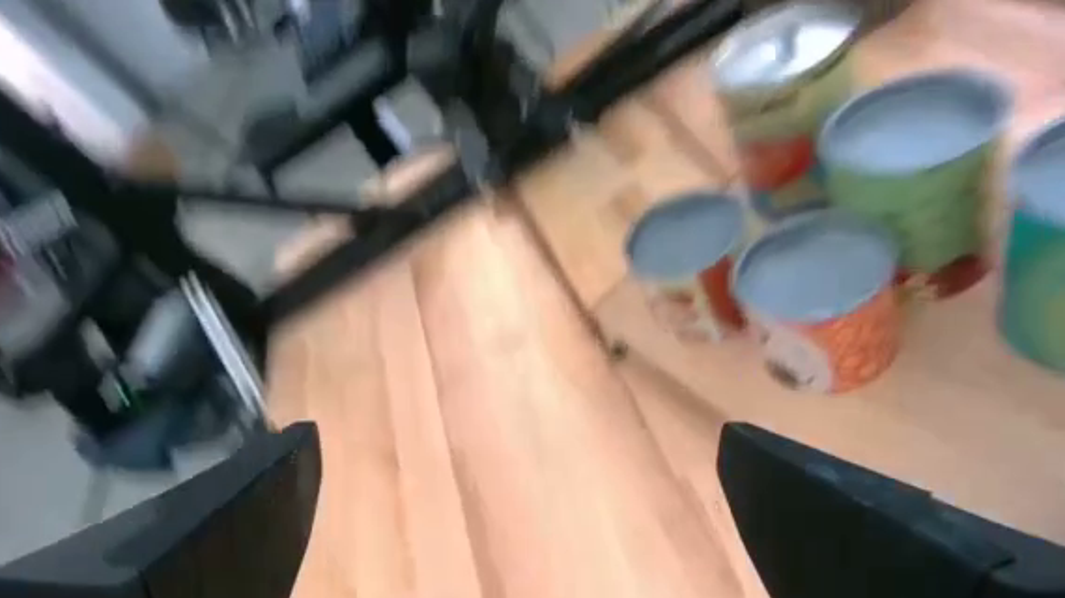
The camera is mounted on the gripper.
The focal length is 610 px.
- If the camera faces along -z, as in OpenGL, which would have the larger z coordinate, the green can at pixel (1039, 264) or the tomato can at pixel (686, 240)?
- the green can
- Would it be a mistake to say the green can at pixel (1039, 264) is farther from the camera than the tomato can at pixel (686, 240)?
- yes
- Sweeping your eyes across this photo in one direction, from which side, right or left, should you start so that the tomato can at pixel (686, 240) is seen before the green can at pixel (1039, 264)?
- left
